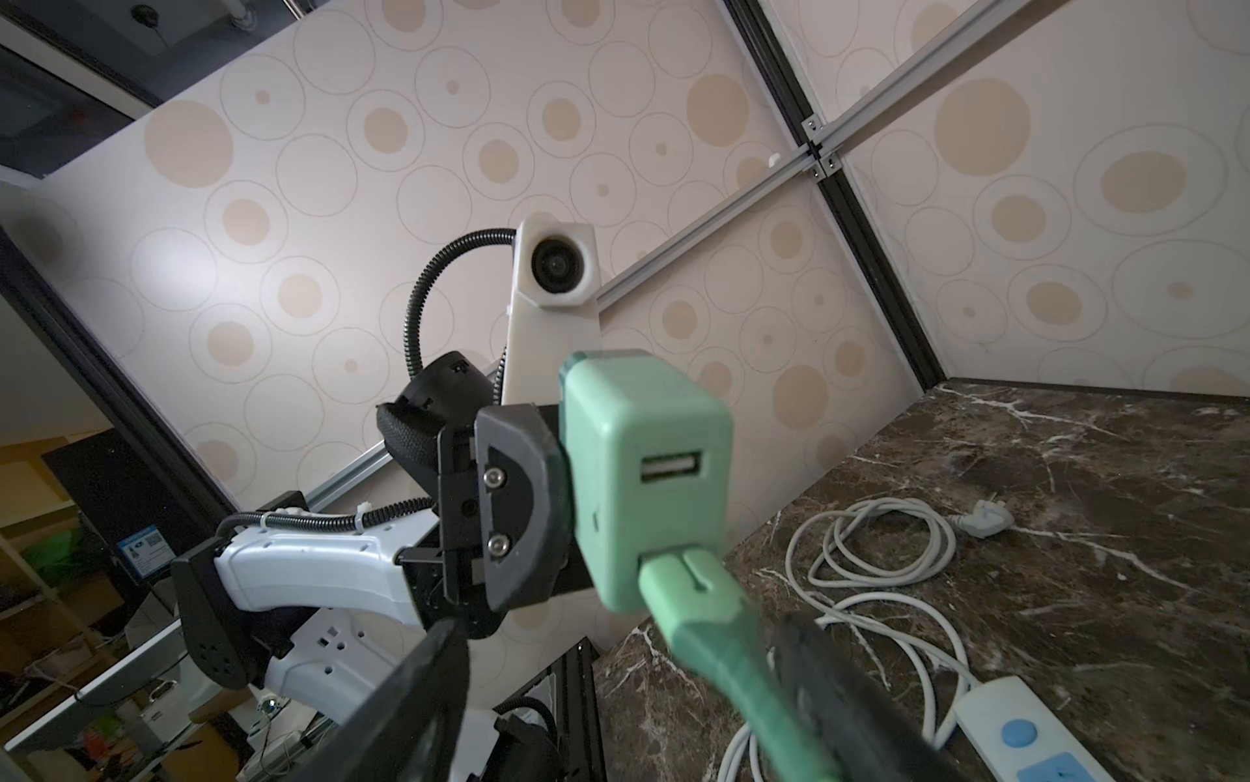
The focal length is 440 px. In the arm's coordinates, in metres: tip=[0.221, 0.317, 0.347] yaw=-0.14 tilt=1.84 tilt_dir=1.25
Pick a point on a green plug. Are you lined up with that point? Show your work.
Green plug: at (691, 595)
Where the gripper would land if lowered straight down: (619, 637)
Offset right in the picture ~ 0.022 m
Offset up in the picture ~ -0.018 m, after correcting for the viewing angle (in raw pixels, the point is above the landing spot)
Picture right, in the arm's axes = (cos(yaw), sin(yaw)) = (cos(-0.14), sin(-0.14)) = (0.990, -0.140)
Picture up, in the arm's axes = (-sin(yaw), cos(yaw)) = (0.140, 0.990)
Move = offset right * picture right + offset up * picture up = 0.022 * (0.990, -0.140) + (-0.018) * (0.140, 0.990) = (0.019, -0.021) m
New position = tip + move = (0.221, 0.317) + (0.019, -0.021) = (0.240, 0.296) m
Length of the move = sqrt(0.019**2 + (-0.021)**2) = 0.028 m
Lined up (within 0.02 m)? 0.028 >= 0.02, so no
